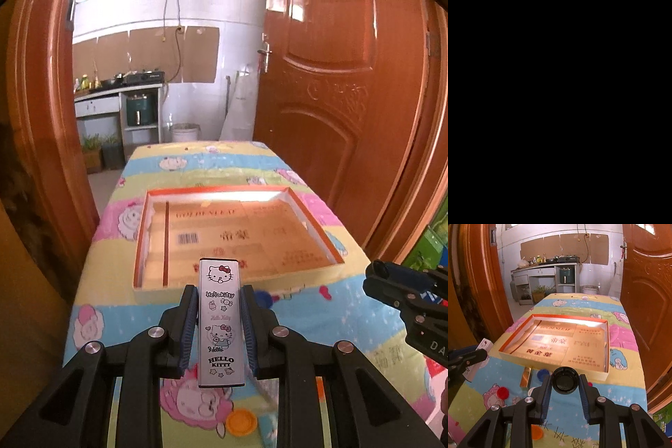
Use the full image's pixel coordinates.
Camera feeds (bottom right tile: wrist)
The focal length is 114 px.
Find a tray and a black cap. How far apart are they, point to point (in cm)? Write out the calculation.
Tray: at (606, 348), depth ≈ 29.9 cm
Black cap: at (565, 383), depth ≈ 12.0 cm
Gap in the image plane ≈ 12.0 cm
Depth gap = 29.9 − 12.0 = 17.9 cm
Straight-line distance = √(gap in the image plane² + depth gap²) = √(12.0² + 17.9²) = 21.6 cm
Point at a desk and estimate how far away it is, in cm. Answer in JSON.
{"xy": [626, 389], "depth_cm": 22.5}
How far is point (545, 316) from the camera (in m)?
0.440
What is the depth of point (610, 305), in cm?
57.6
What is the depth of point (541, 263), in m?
1.472
